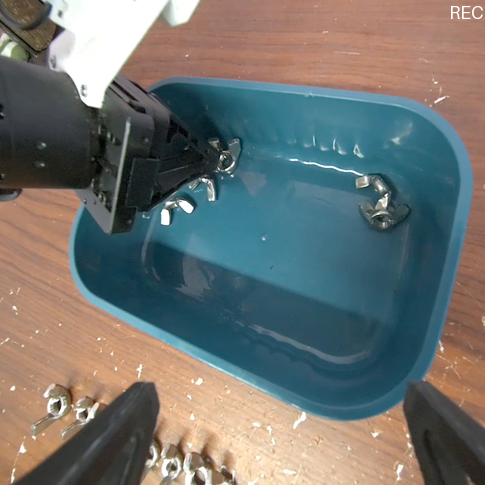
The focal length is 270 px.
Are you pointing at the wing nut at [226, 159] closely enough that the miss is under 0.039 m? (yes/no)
No.
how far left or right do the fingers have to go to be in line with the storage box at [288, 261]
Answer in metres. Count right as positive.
0.015
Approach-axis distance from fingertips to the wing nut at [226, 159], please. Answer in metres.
0.193
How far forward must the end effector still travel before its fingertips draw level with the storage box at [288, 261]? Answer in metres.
0.128
